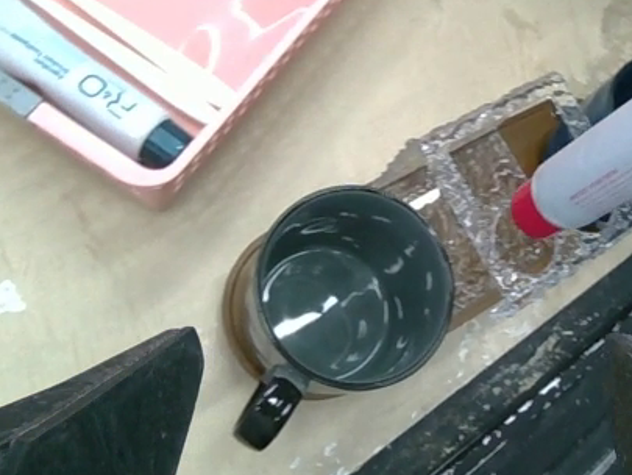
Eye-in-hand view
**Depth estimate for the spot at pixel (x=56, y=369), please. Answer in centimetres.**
37.2 cm or so.

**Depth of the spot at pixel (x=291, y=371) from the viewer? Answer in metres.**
About 0.287 m.

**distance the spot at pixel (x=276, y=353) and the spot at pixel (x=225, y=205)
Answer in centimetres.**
14.7 cm

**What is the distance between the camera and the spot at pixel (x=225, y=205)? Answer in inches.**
Maybe 16.2 in.

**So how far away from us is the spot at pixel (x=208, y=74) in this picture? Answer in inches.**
Maybe 16.5 in.

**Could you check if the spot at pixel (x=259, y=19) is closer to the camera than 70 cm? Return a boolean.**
True

